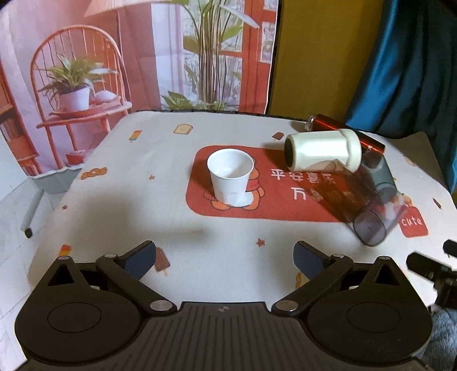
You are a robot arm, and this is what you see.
- Tell me how far into the scene the small white paper cup sits, measured from the camera. Report lengths in mm. Format: JSON
- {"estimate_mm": 321}
- I'm about to grab the small white paper cup. How wide is it in mm? Format: JSON
- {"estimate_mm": 51}
- How long is the small white paper cup, measured along its longest visible side in mm? Format: JSON
- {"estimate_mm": 86}
